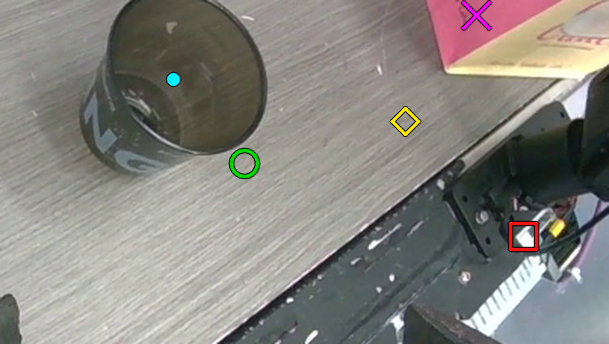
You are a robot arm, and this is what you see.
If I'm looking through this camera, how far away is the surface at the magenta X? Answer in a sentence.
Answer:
The camera is 568mm from the surface at the magenta X.
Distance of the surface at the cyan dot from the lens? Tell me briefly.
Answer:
About 385mm from the camera.
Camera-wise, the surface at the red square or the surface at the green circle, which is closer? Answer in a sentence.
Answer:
The surface at the green circle is closest.
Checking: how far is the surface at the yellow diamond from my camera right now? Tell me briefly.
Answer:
551mm, roughly.
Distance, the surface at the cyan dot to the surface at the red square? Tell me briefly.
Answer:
approx 358mm
